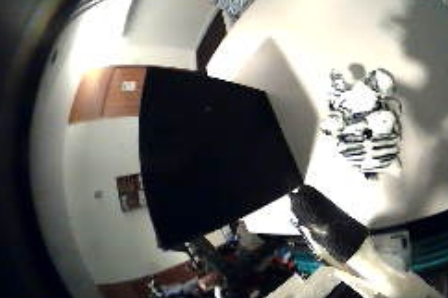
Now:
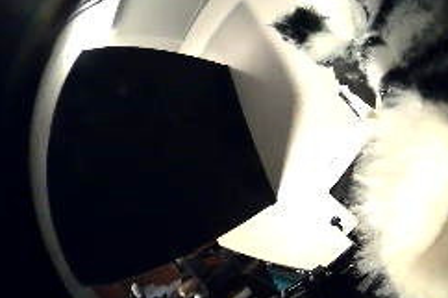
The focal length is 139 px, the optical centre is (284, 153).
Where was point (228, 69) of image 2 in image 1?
[263, 94]
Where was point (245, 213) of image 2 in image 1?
[286, 187]
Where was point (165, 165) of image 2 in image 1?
[243, 156]
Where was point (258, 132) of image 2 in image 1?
[289, 138]
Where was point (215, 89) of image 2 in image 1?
[259, 110]
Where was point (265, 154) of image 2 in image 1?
[294, 152]
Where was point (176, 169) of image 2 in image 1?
[249, 159]
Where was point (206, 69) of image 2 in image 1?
[251, 95]
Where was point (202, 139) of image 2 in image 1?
[259, 142]
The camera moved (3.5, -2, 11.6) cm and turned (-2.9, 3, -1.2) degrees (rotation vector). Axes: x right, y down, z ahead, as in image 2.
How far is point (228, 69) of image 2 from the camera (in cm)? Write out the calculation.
Same point in image 1: (263, 94)
Lens distortion: too large to triangulate
Estimated depth ≈ 22.8 cm
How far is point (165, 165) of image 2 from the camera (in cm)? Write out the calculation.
Same point in image 1: (243, 156)
Lens distortion: too large to triangulate
Estimated depth ≈ 10.9 cm
